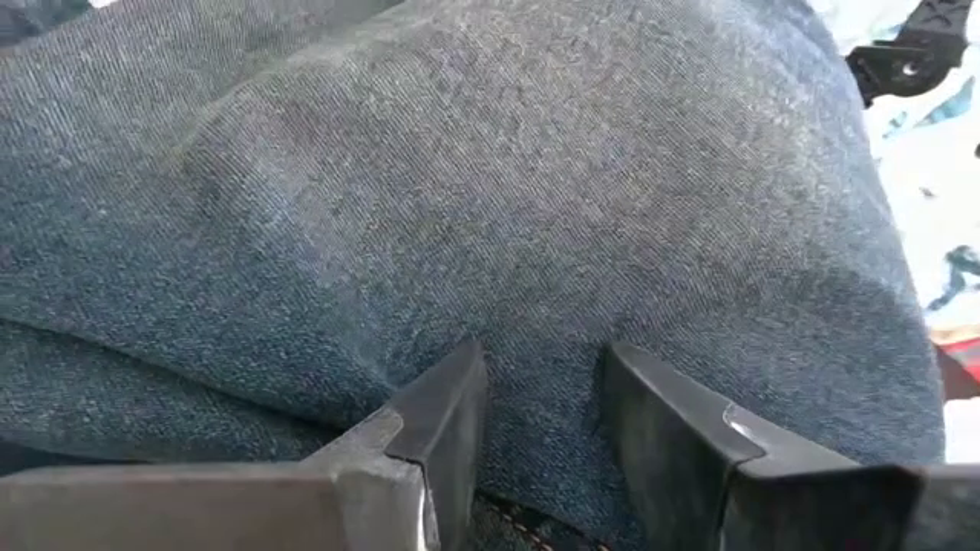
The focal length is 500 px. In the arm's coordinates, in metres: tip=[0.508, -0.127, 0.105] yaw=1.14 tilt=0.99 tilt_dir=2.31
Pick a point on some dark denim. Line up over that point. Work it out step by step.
Dark denim: pixel (536, 337)
Spot straight below the gripper: (540, 367)
Error right in the image ≈ -0.003 m
Error up in the image ≈ 0.005 m
Image right, in the arm's axes = (cos(yaw), sin(yaw)) = (cos(1.14), sin(1.14)) = (0.418, 0.909)
Image up, in the arm's axes = (-sin(yaw), cos(yaw)) = (-0.909, 0.418)
Move = error right × image right + error up × image up = -0.003 × (0.418, 0.909) + 0.005 × (-0.909, 0.418) = (-0.006, -0.001) m
Target = tip + move = (0.508, -0.127) + (-0.006, -0.001) = (0.502, -0.128) m
Distance to move = √((-0.006)² + (-0.001)²) = 0.006 m
Lined up already (within 0.02 m)? 0.006 < 0.02, so yes
